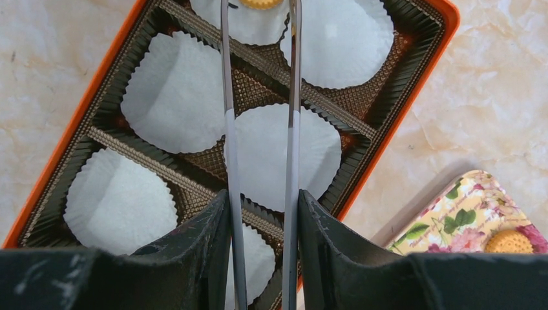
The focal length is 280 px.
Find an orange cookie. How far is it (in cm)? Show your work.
Pixel: (508, 241)
Edges: (488, 241), (529, 241)
Size in pixels = 529 - 488 = 41 px
Real size ≈ 3.9 cm
Depth = focal length · real size / size in pixels = 280 · 3.9 / 41 = 26.6 cm
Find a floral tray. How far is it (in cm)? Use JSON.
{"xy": [472, 211], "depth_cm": 28.2}
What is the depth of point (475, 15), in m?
0.262
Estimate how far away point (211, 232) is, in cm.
9.0
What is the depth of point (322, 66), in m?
0.243
